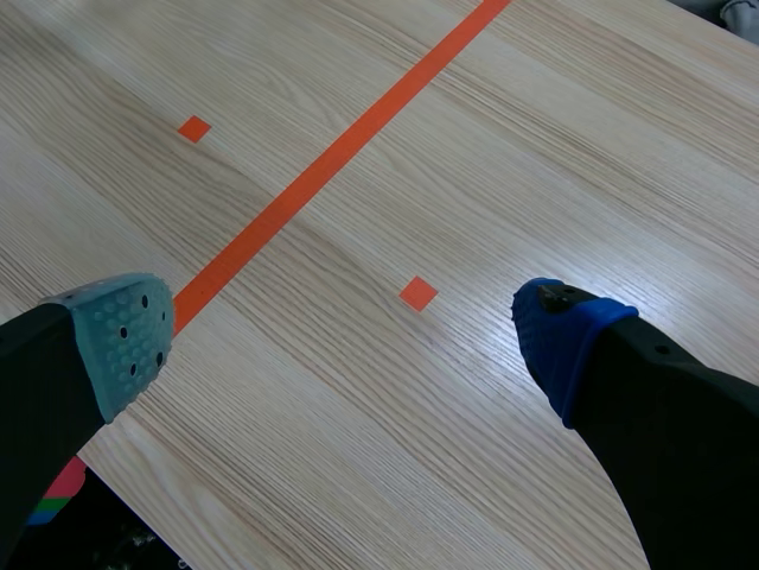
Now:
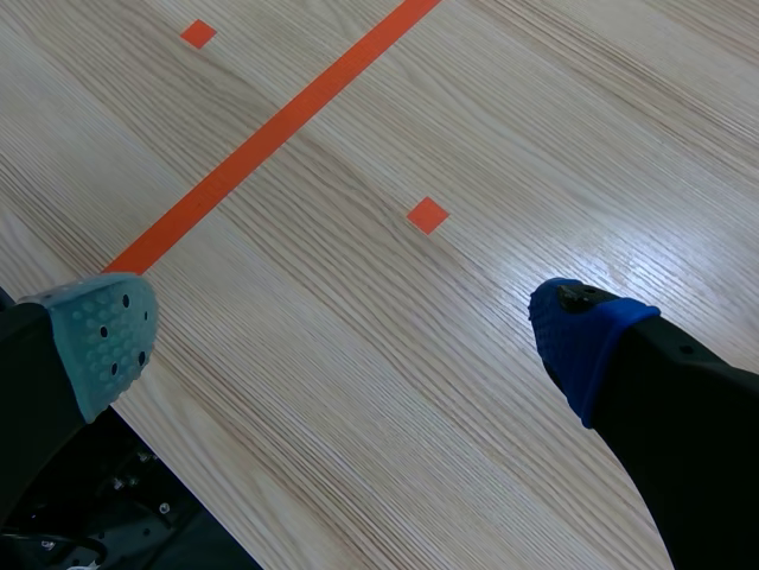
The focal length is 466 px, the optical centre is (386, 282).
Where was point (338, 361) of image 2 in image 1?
[344, 439]
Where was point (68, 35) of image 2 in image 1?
[68, 133]
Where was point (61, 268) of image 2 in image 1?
hidden
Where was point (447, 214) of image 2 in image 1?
[436, 291]
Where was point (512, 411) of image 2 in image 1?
[510, 477]
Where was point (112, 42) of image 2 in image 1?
[111, 138]
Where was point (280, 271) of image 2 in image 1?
[283, 354]
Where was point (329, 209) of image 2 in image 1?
[326, 292]
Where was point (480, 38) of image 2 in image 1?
[455, 127]
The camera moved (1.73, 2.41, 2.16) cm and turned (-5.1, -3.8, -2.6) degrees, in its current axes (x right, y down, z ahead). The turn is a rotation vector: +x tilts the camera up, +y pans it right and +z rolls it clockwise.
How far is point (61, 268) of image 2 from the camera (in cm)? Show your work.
Match in image 1: hidden, so can't triangulate
Depth ≈ 28.7 cm
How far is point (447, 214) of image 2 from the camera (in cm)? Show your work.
Match in image 1: (436, 291)
Lens distortion: small
Corrected for the turn = (436, 291) rotated by (5.1, 3.8, 2.6) degrees = (468, 252)
Disparity in y = 252 − 214 = 38 px
Pixels from centre = 252 − 282 = -30 px
Depth = (focal length × move down − pixels from centre × move ahead) / disparity = (466 × 2.41 − (-30) × 2.16) / 38 = (1123.06 − (-64.8)) / 38 = 1187.86 / 38 = 31.3 cm
